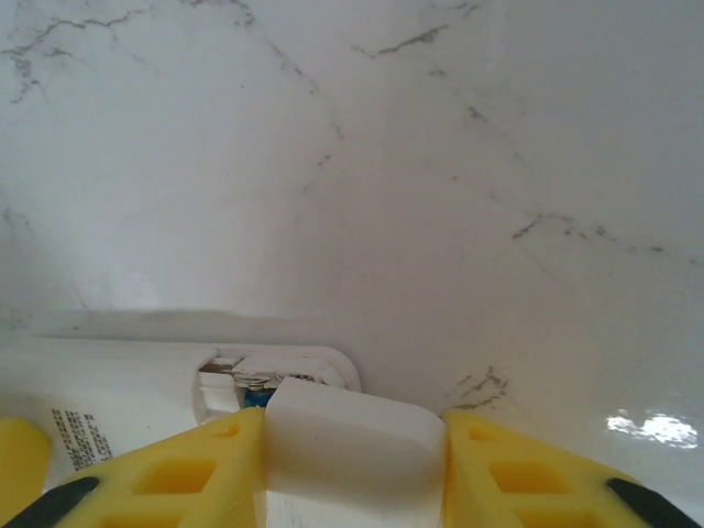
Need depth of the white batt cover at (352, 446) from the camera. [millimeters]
83
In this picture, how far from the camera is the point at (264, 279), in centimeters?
10.5
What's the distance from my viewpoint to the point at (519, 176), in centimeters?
7.7
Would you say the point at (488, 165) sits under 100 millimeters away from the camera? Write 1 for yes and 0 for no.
1
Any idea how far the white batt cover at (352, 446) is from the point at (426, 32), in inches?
3.0
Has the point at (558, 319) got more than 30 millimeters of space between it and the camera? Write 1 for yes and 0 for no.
1
